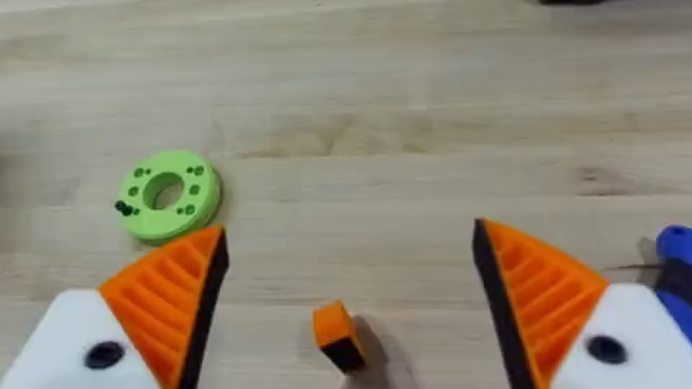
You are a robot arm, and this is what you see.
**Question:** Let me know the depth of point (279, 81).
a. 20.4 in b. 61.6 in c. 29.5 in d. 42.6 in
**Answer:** a. 20.4 in

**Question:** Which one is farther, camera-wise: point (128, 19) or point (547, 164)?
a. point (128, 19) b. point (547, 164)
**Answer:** a. point (128, 19)

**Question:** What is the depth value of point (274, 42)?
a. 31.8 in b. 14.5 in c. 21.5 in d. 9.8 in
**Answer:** c. 21.5 in

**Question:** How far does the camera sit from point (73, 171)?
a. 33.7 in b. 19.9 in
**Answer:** b. 19.9 in

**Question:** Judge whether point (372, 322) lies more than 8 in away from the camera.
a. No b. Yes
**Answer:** b. Yes

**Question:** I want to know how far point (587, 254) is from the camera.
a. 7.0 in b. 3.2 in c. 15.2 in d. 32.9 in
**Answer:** c. 15.2 in

